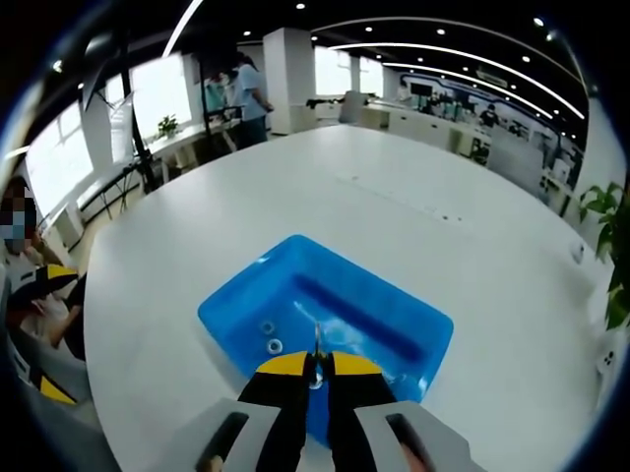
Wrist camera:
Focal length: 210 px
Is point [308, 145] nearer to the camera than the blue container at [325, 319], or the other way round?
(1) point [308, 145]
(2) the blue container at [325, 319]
2
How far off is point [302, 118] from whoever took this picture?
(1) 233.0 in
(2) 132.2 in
2
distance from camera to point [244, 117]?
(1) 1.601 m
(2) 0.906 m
1
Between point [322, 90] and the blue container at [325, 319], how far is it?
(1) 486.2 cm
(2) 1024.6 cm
1
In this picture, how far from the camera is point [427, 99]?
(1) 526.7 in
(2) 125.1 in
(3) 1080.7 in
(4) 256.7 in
2
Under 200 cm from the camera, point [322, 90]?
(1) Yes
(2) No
2
